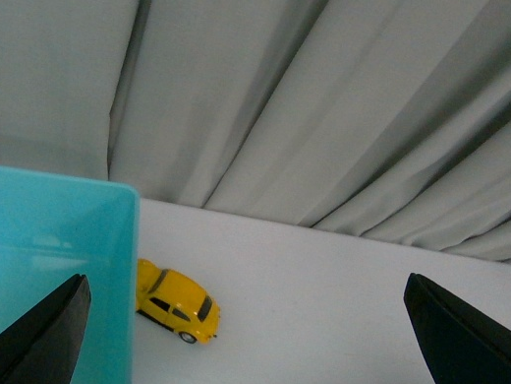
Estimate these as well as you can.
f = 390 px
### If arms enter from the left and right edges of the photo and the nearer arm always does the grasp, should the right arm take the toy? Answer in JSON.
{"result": "no"}

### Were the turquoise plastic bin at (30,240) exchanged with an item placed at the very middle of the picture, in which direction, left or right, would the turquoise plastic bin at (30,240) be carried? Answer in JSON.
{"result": "right"}

